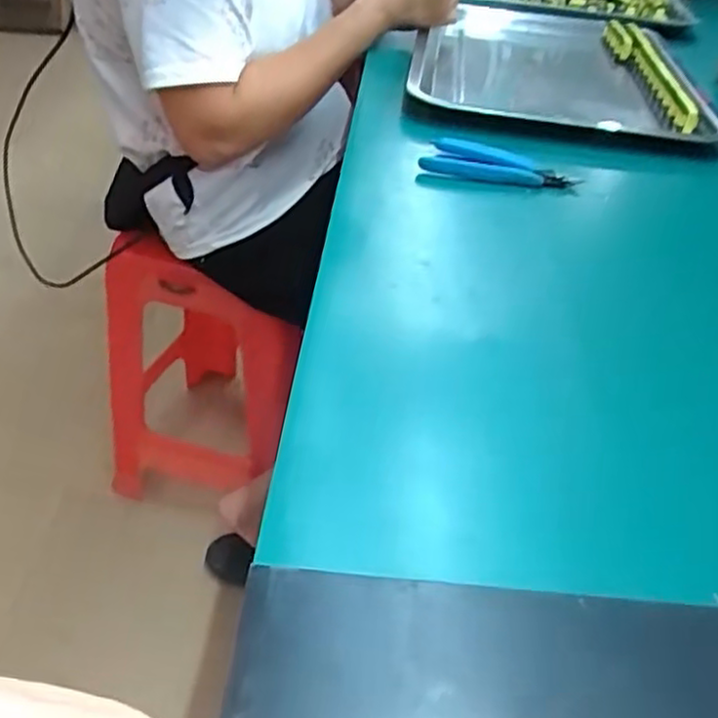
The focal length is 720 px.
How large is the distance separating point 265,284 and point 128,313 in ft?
0.67

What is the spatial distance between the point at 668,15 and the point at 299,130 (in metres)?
0.50

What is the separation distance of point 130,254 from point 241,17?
37.8cm

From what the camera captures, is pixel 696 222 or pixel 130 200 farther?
pixel 130 200

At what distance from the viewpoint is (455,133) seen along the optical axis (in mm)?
605

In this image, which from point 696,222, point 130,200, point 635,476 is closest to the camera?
point 696,222

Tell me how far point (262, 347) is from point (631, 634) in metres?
0.80

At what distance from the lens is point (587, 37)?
0.90 meters

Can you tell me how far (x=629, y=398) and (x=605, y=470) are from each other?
3.54 inches

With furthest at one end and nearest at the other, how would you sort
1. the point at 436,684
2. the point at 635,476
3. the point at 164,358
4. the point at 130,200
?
the point at 164,358 → the point at 130,200 → the point at 635,476 → the point at 436,684

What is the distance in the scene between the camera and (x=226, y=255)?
1046 millimetres

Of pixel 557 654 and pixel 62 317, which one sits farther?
pixel 62 317

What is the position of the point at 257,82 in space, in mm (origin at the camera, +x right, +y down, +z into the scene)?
(-104, -282, 737)

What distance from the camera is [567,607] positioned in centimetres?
25.8

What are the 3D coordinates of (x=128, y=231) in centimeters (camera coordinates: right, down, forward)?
(-32.3, -17.8, 101.2)

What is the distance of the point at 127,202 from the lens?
984 millimetres

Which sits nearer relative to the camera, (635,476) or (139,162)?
(635,476)

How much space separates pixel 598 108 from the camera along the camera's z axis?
844mm

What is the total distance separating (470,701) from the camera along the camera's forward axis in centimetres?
23.1

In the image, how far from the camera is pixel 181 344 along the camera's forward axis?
1.36m

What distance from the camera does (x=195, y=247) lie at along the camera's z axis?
0.91 m

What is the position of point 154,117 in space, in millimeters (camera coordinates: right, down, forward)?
(-233, -275, 823)

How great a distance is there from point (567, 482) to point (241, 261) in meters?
0.56
